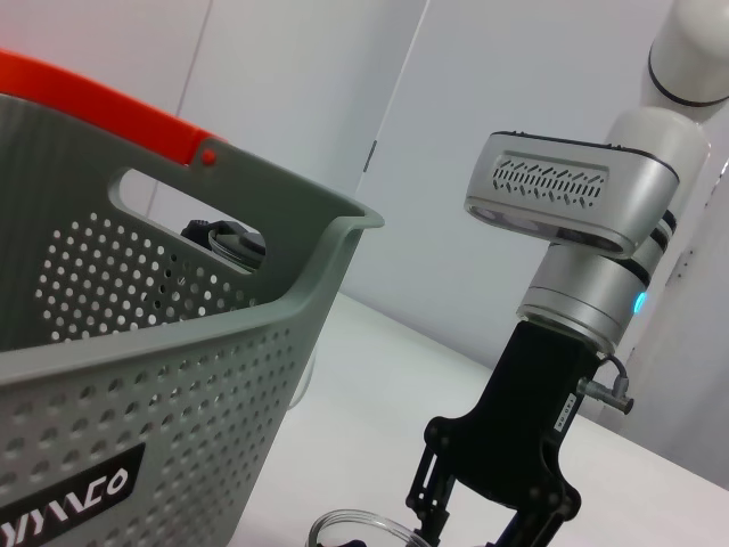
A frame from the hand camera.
how far the spot at (467, 308) from the spot at (124, 139)
I need it in centimeters.
58.1 centimeters
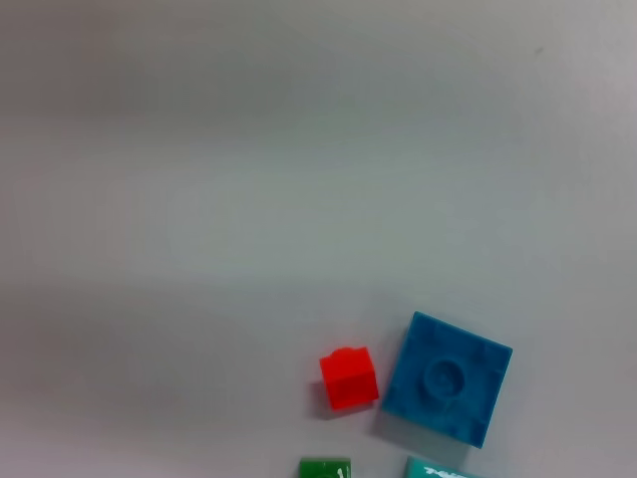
how far the spot at (44, 133) from the spot at (84, 383)
I need it in centimeters.
9.0 centimeters
